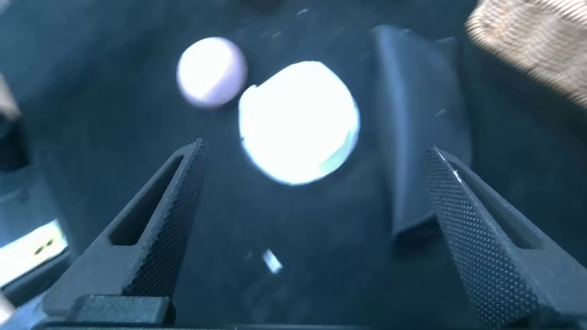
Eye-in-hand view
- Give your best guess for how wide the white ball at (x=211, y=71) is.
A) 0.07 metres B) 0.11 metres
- A
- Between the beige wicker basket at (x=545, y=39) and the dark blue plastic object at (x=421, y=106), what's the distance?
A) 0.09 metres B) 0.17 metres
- A
